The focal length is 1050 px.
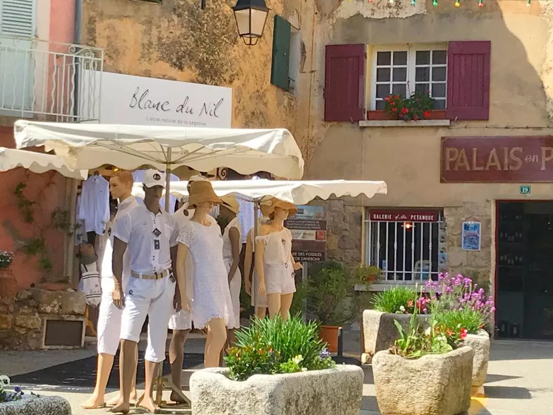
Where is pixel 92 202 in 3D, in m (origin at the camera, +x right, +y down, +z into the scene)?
(-2.42, -0.06, 13.93)

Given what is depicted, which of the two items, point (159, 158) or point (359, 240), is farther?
point (359, 240)

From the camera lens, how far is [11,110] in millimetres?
13246

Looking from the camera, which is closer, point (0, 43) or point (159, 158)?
point (159, 158)

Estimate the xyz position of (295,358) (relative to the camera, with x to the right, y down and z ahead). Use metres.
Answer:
(0.11, 0.83, 5.79)

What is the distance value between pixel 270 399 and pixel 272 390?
48 mm

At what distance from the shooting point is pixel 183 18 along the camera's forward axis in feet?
49.9

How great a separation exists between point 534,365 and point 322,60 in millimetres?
7130

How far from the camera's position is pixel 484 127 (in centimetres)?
1724

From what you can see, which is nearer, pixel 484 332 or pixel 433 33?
pixel 484 332

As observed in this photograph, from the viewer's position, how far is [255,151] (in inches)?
353

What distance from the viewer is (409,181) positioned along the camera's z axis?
1747cm

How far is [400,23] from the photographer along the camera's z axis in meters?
17.7

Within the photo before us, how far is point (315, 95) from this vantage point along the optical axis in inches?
715

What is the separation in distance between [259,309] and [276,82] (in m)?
6.82

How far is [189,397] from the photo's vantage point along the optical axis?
28.0ft

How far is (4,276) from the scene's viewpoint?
13.0 metres

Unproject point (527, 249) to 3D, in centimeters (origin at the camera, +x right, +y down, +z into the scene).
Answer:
(432, 73, 1798)

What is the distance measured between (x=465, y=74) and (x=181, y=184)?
726cm

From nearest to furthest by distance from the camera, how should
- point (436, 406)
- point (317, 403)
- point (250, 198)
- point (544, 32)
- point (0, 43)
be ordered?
point (317, 403) → point (436, 406) → point (250, 198) → point (0, 43) → point (544, 32)

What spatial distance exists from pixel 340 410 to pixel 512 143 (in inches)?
469

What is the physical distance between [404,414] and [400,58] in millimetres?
11424

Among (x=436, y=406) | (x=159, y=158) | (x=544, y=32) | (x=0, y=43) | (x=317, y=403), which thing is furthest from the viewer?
(x=544, y=32)
